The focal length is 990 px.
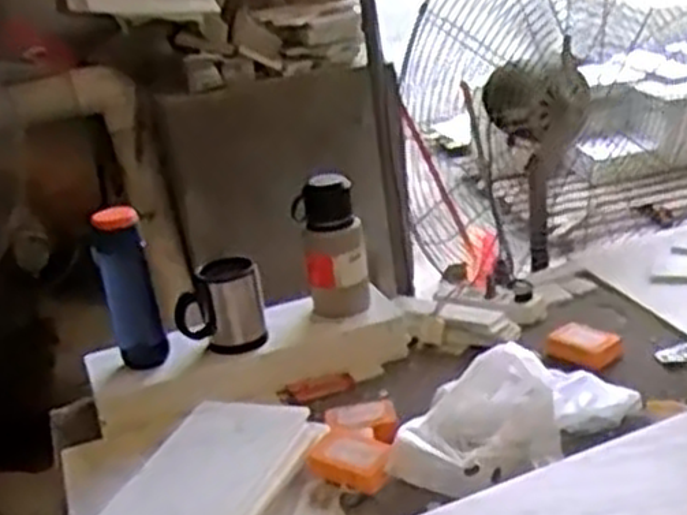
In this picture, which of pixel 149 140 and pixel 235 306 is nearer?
pixel 235 306

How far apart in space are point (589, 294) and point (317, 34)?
1.20 metres

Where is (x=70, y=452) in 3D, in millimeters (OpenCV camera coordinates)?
(-361, 260, 1320)

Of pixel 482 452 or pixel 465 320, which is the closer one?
pixel 482 452

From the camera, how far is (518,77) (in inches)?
68.98

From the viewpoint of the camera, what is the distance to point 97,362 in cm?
141.0

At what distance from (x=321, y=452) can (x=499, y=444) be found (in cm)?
20.9

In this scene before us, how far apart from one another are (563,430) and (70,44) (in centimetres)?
177.5

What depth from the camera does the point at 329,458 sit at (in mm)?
1156

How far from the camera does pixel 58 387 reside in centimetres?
257.8

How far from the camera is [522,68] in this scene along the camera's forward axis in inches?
68.26

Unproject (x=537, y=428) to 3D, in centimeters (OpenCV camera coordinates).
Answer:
(22.7, 20.0, 114.4)

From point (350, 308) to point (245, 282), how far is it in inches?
7.05

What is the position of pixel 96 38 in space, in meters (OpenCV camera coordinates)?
(-0.604, -0.531, 2.527)

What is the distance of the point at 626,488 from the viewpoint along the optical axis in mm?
970

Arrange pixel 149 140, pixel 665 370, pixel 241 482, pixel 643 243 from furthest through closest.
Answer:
pixel 149 140 > pixel 643 243 > pixel 665 370 > pixel 241 482

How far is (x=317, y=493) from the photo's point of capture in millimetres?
1125

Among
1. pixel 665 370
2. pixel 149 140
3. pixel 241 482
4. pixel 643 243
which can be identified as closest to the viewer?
pixel 241 482

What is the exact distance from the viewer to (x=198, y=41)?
8.195 ft

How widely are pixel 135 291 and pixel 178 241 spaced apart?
43.62 inches

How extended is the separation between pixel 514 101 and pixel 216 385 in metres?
0.77

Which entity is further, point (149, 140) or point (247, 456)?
point (149, 140)

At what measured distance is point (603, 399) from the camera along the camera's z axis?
1.21 meters
